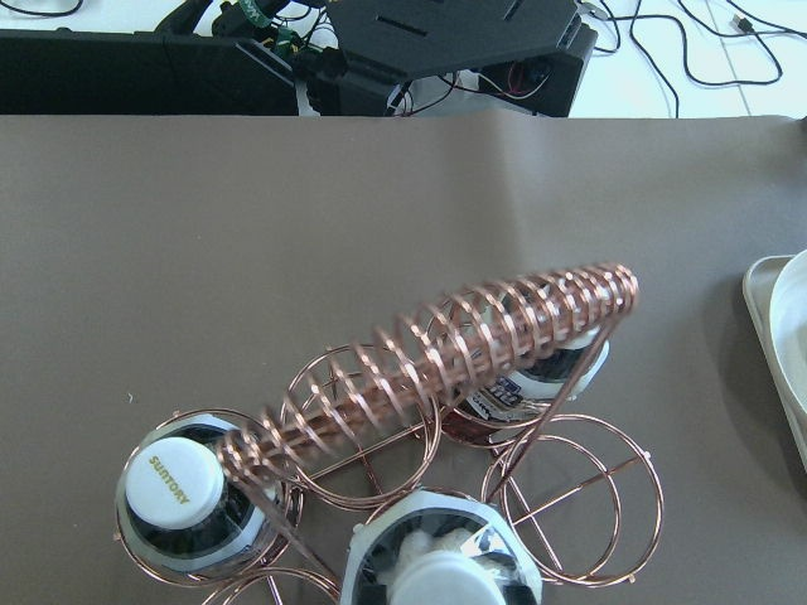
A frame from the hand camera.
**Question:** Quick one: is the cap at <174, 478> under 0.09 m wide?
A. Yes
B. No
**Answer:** A. Yes

